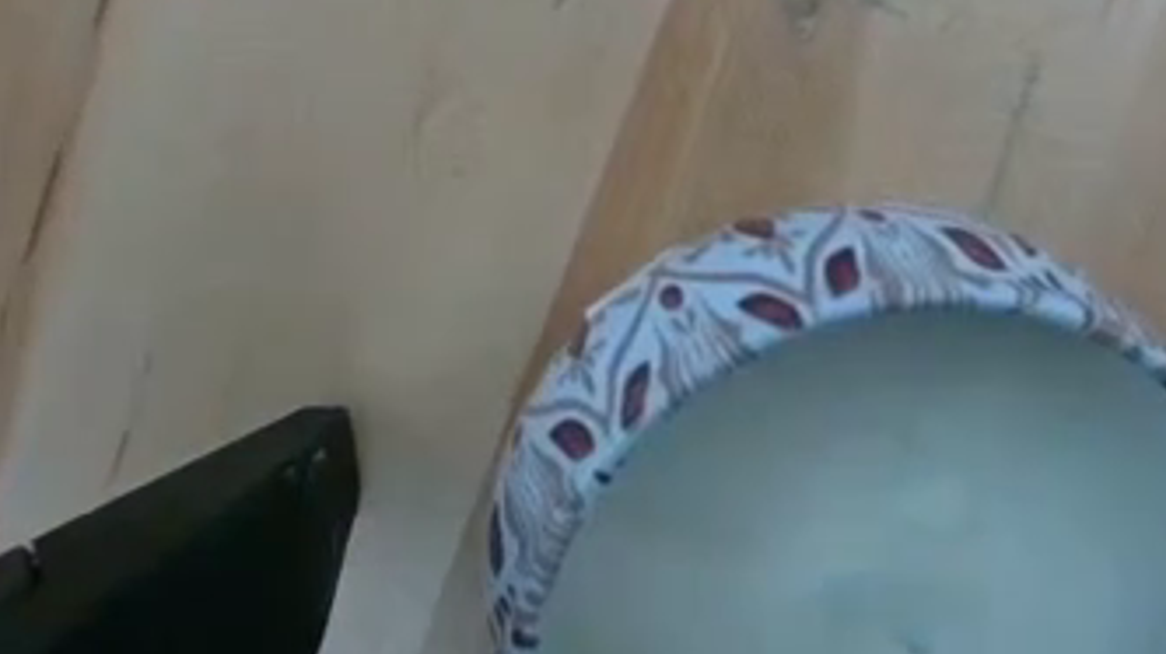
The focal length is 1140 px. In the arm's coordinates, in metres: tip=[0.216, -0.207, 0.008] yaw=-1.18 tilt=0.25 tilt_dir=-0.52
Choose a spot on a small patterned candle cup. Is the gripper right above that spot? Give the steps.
Small patterned candle cup: pixel (884, 533)
Spot straight below the gripper: (769, 457)
Gap right in the image ≈ 0.004 m
Gap up in the image ≈ 0.002 m
Image right, in the arm's axes = (cos(yaw), sin(yaw)) = (cos(-1.18), sin(-1.18)) = (0.381, -0.925)
Image up, in the arm's axes = (-sin(yaw), cos(yaw)) = (0.925, 0.381)
Move = gap right × image right + gap up × image up = 0.004 × (0.381, -0.925) + 0.002 × (0.925, 0.381) = (0.003, -0.003) m
Goal = tip + move = (0.216, -0.207) + (0.003, -0.003) = (0.219, -0.210) m
Distance to move = √(0.003² + (-0.003)²) = 0.004 m
Lined up (within 0.02 m)? 0.004 < 0.02, so yes
